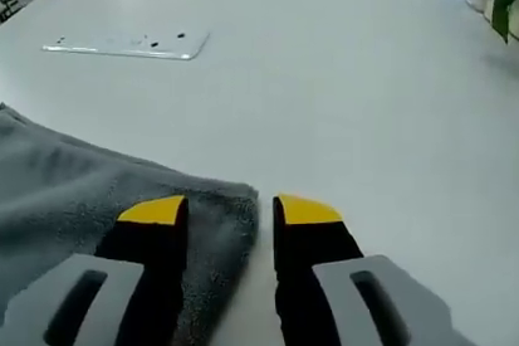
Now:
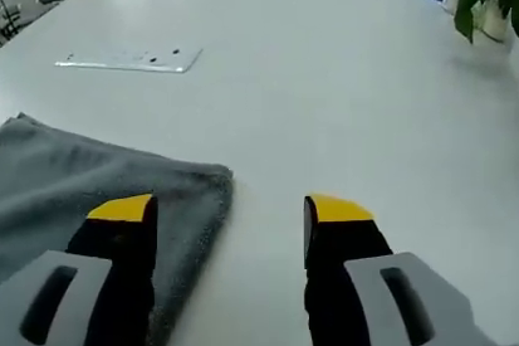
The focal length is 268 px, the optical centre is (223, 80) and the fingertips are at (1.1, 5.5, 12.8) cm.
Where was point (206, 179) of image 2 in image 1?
[225, 202]
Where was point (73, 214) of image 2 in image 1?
[51, 237]
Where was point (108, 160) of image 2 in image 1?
[97, 168]
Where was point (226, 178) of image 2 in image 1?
[251, 201]
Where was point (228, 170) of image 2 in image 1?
[253, 191]
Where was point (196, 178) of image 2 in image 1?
[211, 199]
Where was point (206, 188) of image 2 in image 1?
[225, 213]
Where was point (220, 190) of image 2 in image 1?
[243, 218]
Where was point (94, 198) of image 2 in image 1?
[76, 219]
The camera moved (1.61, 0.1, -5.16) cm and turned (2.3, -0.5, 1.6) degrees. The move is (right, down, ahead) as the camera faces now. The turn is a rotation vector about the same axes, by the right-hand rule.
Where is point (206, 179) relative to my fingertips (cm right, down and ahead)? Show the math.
Same point in image 1: (225, 202)
Lens distortion: small
Corrected for the turn = (225, 202) rotated by (-2.3, 0.5, -1.6) degrees = (231, 215)
Parallax in y = 215 - 179 = 36 px
Pixels from centre = 215 - 80 = 135 px
Depth = (focal length · move down - pixels from centre · move ahead) / parallax = (268 · 0.1 - 135 · (-5.16)) / 36 = (26.8 - (-696.6)) / 36 = 723.4 / 36 = 20.1 cm
Right of the camera ≈ -1.3 cm
Down from the camera ≈ 7.8 cm
From the fingertips = (right, down, depth) - fingertips = (-1.3, 7.8, 20.1) - (1.1, 5.5, 12.8) = (-2.4, 2.3, 7.3) cm
Between the fingers? no
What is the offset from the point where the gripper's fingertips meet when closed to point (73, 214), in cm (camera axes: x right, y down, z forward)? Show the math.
Same point in image 1: (51, 237)
Lens distortion: too large to triangulate
Depth ≈ 17.8 cm
Right of the camera ≈ -12.6 cm
Down from the camera ≈ 11.3 cm
From the fingertips = (right, down, depth) - fingertips = (-12.6, 11.3, 17.8) - (1.1, 5.5, 12.8) = (-13.7, 5.8, 5.0) cm
Between the fingers? no
